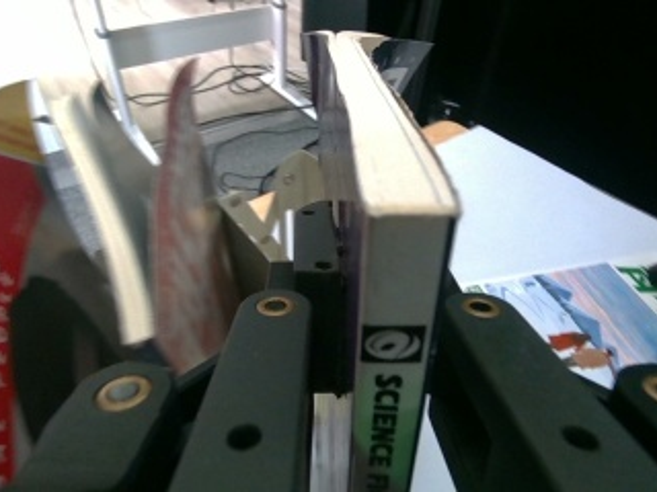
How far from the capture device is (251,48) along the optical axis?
8.273ft

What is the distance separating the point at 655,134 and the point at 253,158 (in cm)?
132.4

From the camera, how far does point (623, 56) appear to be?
120.4 cm

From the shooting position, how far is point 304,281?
0.08 meters

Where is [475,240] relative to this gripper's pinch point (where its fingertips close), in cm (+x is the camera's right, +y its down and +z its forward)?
(16.6, -0.8, 42.1)

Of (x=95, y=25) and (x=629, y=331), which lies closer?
(x=629, y=331)

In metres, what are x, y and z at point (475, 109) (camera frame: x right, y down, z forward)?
(0.569, -0.530, 1.728)

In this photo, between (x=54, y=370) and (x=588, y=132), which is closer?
(x=54, y=370)

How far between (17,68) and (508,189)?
1598 millimetres

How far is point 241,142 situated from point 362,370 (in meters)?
1.91

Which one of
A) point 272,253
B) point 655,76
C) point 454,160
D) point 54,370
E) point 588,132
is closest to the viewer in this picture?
point 54,370

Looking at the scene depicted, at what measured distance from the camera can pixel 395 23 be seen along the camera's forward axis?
178.1 cm

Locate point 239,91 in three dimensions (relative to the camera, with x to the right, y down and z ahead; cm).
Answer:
(-44.3, -76.9, 220.1)

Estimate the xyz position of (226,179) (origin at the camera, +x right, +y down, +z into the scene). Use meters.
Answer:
(-0.385, -0.253, 1.682)

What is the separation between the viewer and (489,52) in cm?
156.7

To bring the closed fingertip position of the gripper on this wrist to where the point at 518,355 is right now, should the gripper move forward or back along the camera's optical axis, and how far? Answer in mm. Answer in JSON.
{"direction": "back", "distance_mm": 48}

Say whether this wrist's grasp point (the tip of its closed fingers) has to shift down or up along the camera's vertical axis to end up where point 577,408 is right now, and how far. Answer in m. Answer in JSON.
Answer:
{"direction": "down", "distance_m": 0.018}

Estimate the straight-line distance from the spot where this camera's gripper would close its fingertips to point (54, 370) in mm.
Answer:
156

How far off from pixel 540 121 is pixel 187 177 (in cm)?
155.8

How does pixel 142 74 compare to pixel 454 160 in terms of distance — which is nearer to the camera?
pixel 454 160

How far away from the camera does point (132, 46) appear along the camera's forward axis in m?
1.70

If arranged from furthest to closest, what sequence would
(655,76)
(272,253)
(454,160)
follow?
(655,76) → (454,160) → (272,253)

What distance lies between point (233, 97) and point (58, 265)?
2.09 meters

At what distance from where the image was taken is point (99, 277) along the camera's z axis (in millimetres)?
267

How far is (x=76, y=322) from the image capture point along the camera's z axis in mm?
222

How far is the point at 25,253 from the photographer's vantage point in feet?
0.65

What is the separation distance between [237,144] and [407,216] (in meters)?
1.90
